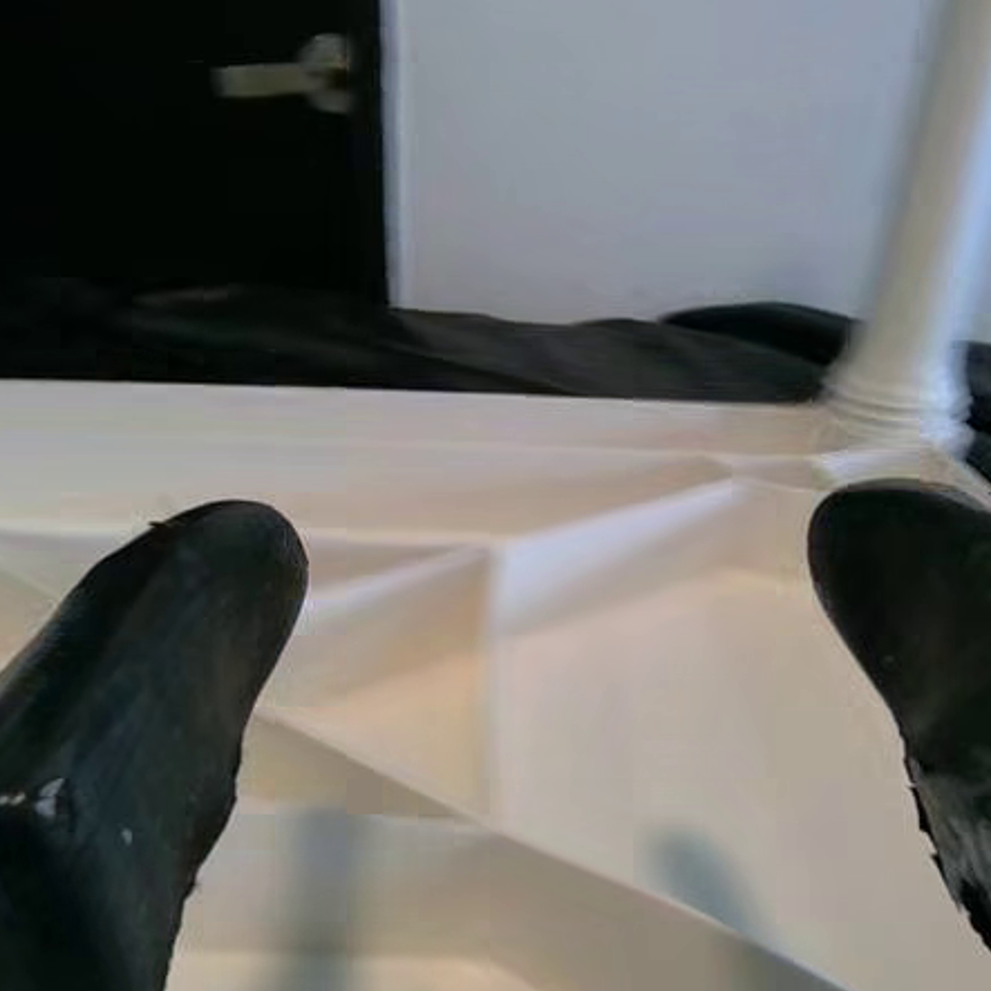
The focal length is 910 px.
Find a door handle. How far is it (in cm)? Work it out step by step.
Pixel: (296, 79)
Edge pixels: (211, 73), (350, 73)
Size in pixels = 350 - 211 = 139 px
Actual size ≈ 12.2 cm
Depth = focal length * actual size / size in pixels = 910 * 12.2 / 139 = 79.9 cm
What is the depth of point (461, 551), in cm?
24.9
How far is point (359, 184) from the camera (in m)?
0.789
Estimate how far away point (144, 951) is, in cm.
6.5
